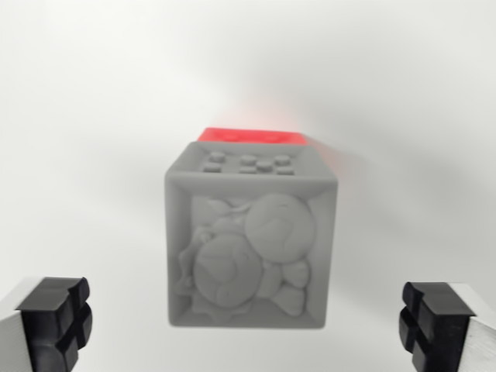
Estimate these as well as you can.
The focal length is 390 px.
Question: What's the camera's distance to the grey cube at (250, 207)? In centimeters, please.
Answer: 12.4 centimeters

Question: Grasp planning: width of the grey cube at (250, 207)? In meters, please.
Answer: 0.052 meters

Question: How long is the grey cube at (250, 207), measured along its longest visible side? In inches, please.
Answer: 2.9 inches

